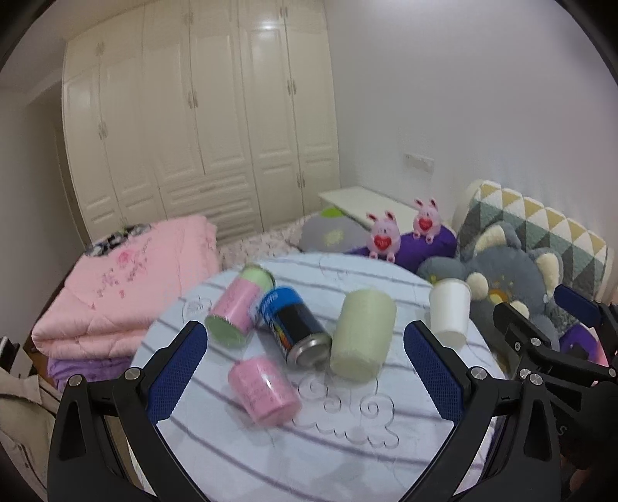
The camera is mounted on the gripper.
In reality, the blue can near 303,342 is 5.7 cm wide.
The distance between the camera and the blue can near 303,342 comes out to 26.3 cm.
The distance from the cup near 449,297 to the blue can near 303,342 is 20.8 cm.
